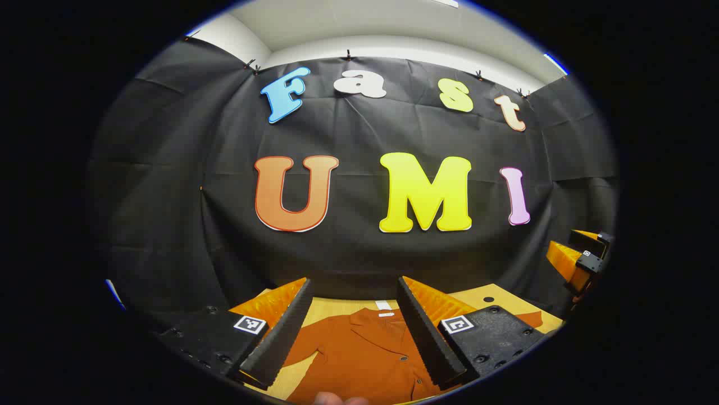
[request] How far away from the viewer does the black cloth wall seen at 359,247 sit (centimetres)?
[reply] about 46.7 cm
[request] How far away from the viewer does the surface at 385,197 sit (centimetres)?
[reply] about 46.8 cm
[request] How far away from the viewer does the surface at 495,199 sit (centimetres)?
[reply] about 47.4 cm
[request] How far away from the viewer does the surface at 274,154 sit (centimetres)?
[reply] about 46.7 cm
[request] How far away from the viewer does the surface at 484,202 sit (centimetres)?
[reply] about 47.3 cm
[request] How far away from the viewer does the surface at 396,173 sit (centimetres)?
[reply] about 46.8 cm
